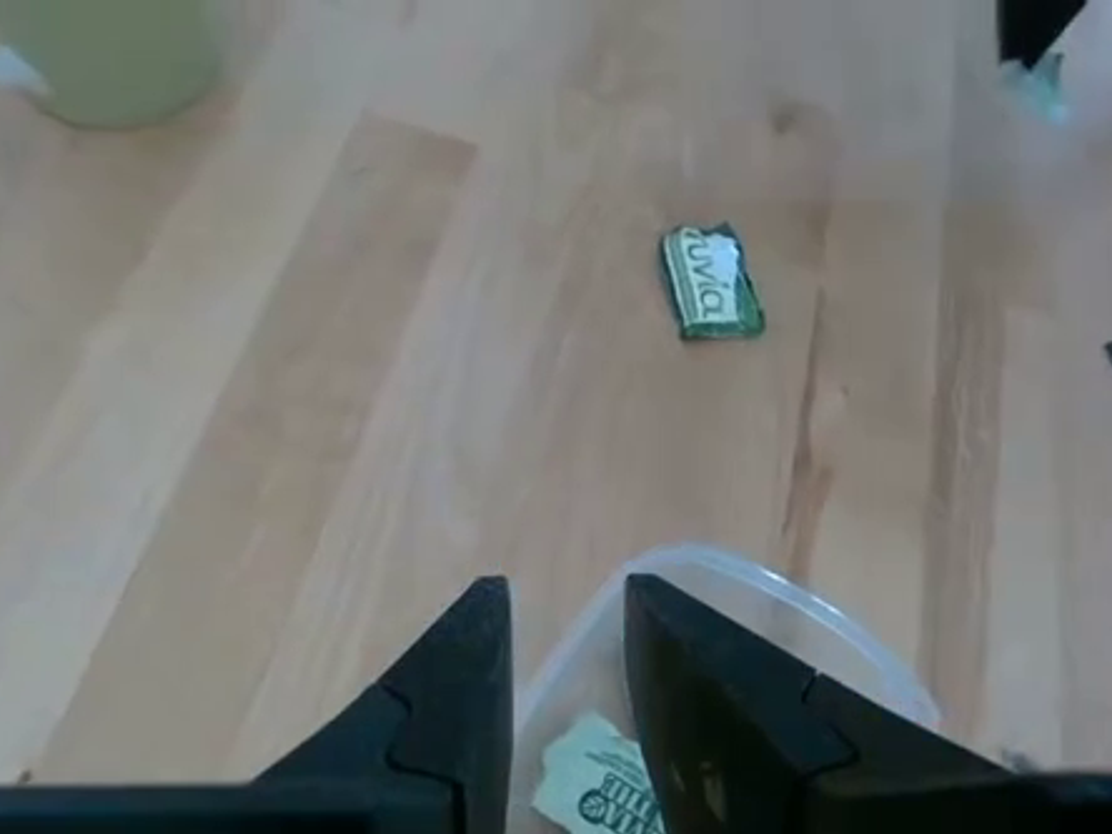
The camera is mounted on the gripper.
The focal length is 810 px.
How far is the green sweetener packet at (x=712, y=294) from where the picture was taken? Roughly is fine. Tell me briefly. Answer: I'd estimate 29 cm.
